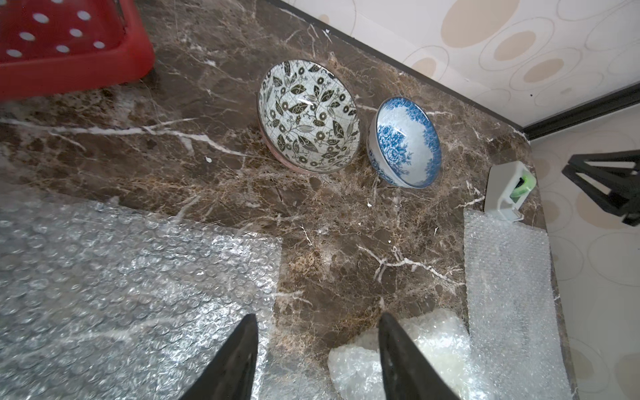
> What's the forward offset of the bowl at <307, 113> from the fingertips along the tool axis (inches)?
Still 9 in.
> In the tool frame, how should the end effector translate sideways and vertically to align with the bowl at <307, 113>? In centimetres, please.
Move the gripper 1 cm to the left and 5 cm up.
